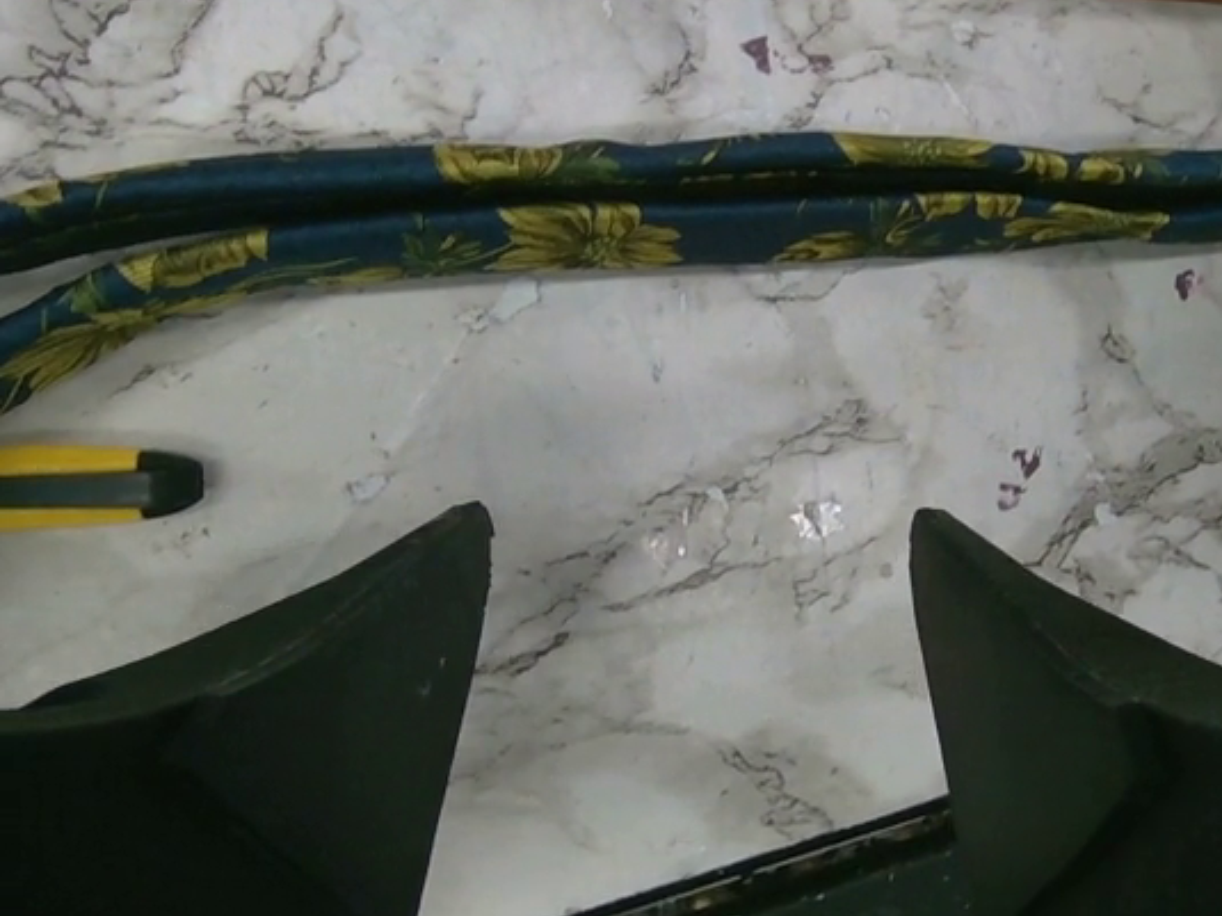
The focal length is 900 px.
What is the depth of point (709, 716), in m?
0.23
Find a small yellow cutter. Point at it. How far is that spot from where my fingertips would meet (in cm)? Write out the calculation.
Where the fingertips would meet: pixel (697, 529), depth: about 14.9 cm
Small yellow cutter: pixel (53, 485), depth: about 16.9 cm
Ahead = object depth - fingertip depth = 16.9 - 14.9 = 2.0 cm
Right of the fingertips: about -12.4 cm
Down from the fingertips: about -0.5 cm
Total distance = sqrt(ahead^2 + right^2 + down^2) = sqrt(2.0^2 + (-12.4)^2 + (-0.5)^2) = 12.6 cm
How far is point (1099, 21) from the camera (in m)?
0.26
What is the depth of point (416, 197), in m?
0.17
